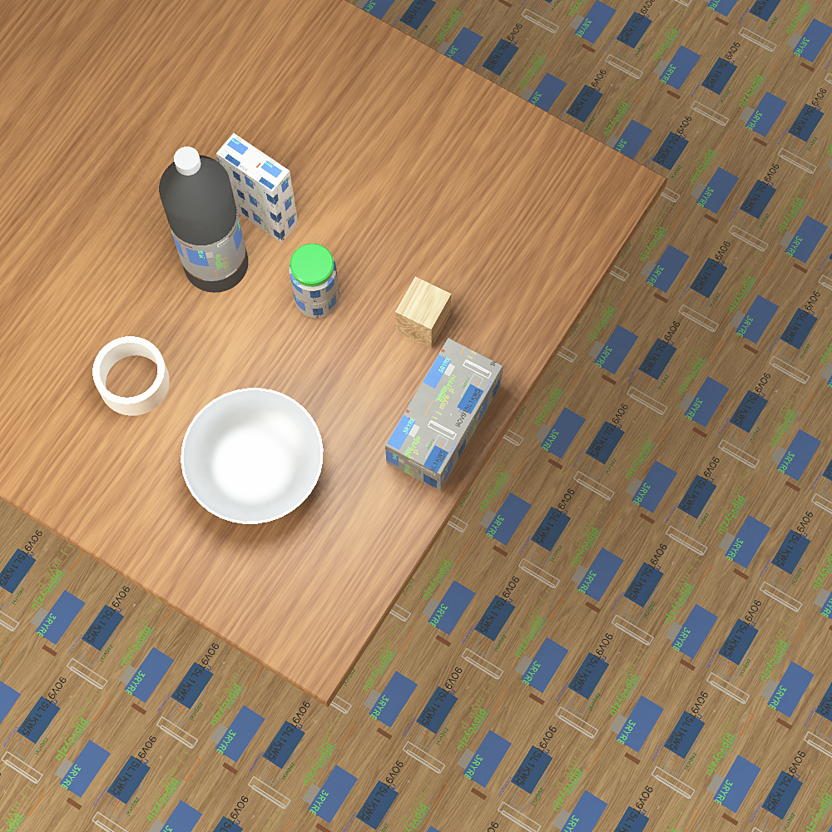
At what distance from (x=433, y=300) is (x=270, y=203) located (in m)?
0.25

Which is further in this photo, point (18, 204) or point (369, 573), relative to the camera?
point (18, 204)

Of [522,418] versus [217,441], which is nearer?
[217,441]

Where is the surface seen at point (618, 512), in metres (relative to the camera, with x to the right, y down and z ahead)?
(0.341, 0.162, 3.003)

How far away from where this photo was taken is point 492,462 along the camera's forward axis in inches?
119.37

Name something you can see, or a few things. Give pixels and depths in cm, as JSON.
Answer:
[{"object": "box", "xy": [260, 187], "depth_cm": 228.8}]

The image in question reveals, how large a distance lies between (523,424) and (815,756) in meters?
0.73

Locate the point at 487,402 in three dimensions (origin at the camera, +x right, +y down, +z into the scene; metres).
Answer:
(0.093, -0.018, 2.319)

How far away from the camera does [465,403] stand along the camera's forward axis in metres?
2.27

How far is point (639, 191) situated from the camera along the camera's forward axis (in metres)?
2.44

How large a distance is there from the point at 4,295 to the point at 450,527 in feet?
3.02

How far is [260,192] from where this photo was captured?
2.31m

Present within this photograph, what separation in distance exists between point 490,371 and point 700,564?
845 millimetres

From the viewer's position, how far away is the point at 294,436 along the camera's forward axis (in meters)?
2.32

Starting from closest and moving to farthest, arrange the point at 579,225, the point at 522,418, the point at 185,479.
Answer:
1. the point at 185,479
2. the point at 579,225
3. the point at 522,418

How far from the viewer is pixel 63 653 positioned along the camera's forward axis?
2.93m

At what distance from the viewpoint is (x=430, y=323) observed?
2.31 metres

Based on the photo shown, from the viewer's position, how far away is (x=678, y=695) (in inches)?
114.34
